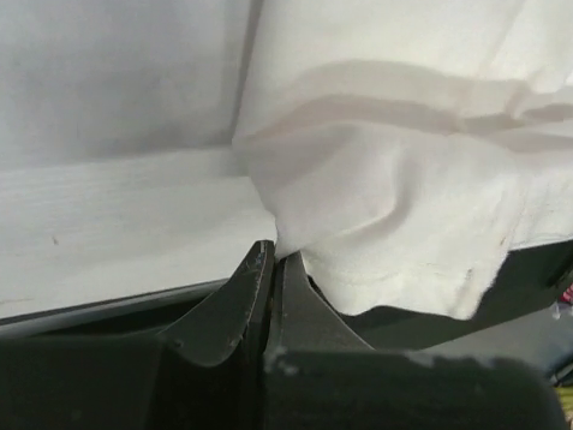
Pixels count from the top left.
How far from the camera would you say the spot at pixel (513, 316) is? Measure in centimetres. Roughly is fine. Answer: Roughly 46 cm.
Who's farther from the camera here, the spot at pixel (131, 93) or the spot at pixel (404, 78)? Answer: The spot at pixel (404, 78), I'd say.
How far is the spot at pixel (309, 326) from where the picture was taken? Measure in centimetres. Roughly is fine. Answer: It's 8 cm away.
depth of the spot at pixel (294, 39)
Measure in centimetres. Roughly is fine. Answer: Looks like 15 cm.
Tell me the distance from the viewpoint to the spot at pixel (555, 381). Measure in centimetres. Roughly is fine. Answer: Approximately 75 cm.
What's the depth of the spot at pixel (303, 215) in this frame? Measure in centimetres. Roughly is fine. Answer: I'd say 14 cm.
Distance, the spot at pixel (404, 78) to the spot at pixel (555, 381)? Measure in centimetres. Roughly is fine. Answer: Around 76 cm.
